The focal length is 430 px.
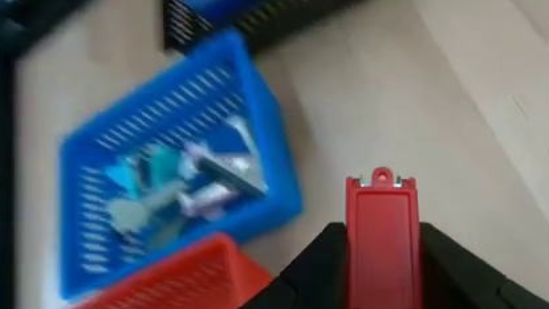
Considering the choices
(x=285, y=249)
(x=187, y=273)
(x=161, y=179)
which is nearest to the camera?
(x=187, y=273)

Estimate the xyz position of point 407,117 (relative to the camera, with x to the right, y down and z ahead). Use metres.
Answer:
(0.077, -0.022, 0.242)

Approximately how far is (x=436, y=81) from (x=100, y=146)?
0.755 feet

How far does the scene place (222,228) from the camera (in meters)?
0.22

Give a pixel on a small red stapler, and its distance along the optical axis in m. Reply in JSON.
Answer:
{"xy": [382, 260], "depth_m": 0.089}

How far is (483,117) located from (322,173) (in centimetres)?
9.8

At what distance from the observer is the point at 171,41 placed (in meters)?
0.30

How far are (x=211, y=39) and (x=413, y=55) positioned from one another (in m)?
0.13

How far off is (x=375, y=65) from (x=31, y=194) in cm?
33.4

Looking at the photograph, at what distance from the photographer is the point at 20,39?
1.659 ft

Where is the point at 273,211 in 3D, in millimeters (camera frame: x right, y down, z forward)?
(0, 30, 225)

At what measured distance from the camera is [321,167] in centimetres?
26.2

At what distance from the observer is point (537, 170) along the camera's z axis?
0.636 feet

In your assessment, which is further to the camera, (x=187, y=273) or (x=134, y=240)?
(x=134, y=240)

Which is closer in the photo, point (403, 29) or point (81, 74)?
point (403, 29)

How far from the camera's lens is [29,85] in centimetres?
49.0

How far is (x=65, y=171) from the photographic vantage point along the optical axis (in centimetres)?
30.2

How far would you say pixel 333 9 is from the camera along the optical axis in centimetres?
28.9
